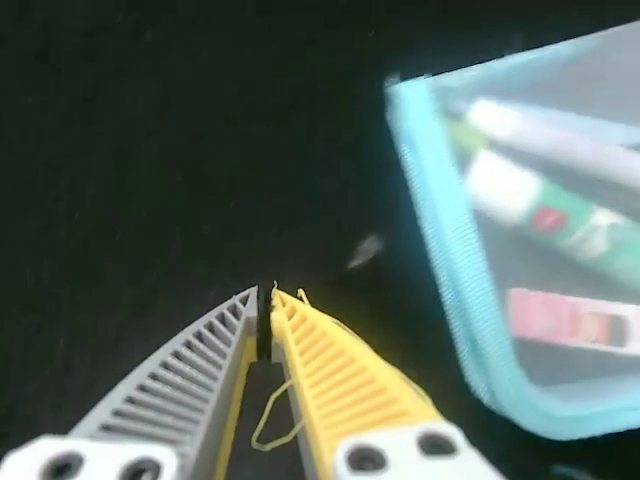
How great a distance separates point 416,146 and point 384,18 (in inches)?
2.82

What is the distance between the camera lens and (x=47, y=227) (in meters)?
0.183

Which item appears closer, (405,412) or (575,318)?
(405,412)

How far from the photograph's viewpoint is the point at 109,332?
0.559 ft

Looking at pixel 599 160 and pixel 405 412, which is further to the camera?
pixel 599 160

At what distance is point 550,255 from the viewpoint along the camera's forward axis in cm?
16.3

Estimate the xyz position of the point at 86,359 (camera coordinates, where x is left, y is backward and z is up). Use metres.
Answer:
(0.082, -0.169, -0.046)

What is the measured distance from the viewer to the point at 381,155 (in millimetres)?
179

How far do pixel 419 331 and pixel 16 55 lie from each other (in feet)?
0.687

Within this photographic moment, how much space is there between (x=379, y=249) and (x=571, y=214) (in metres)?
0.070

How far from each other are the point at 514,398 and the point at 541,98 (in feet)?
0.372

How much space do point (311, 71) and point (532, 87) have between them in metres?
0.088

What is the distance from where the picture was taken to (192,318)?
169mm

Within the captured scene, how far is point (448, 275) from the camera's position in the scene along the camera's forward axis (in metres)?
0.153

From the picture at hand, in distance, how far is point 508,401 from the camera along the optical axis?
0.460 feet

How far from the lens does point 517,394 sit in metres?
0.140

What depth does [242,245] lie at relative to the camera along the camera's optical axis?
6.87 inches

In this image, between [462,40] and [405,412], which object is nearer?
[405,412]

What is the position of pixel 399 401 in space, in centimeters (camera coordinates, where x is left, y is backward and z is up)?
(-1.8, -8.9, -3.3)

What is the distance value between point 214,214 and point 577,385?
14.1 cm

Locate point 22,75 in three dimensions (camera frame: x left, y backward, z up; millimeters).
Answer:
(126, -200, 70)
